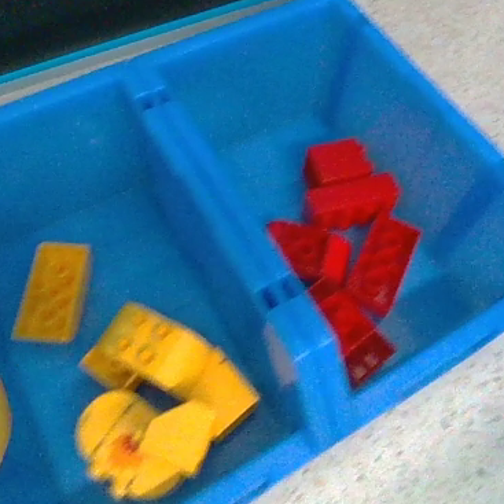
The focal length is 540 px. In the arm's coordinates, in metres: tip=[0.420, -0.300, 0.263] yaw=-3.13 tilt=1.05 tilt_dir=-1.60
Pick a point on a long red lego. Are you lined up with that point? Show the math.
Long red lego: pixel (348, 203)
Spot straight below the gripper: (240, 497)
Offset right in the image ≈ 0.067 m
Offset up in the image ≈ 0.178 m
Image right, in the arm's axes = (cos(yaw), sin(yaw)) = (cos(-3.13), sin(-3.13)) = (-1.000, -0.012)
Image up, in the arm's axes = (-sin(yaw), cos(yaw)) = (0.012, -1.000)
Move = offset right * image right + offset up * image up = 0.067 * (-1.000, -0.012) + 0.178 * (0.012, -1.000) = (-0.065, -0.179) m
New position = tip + move = (0.420, -0.300) + (-0.065, -0.179) = (0.355, -0.479) m
Distance to move = sqrt((-0.065)^2 + (-0.179)^2) = 0.190 m
Lined up (within 0.02 m)? 0.190 >= 0.02, so no
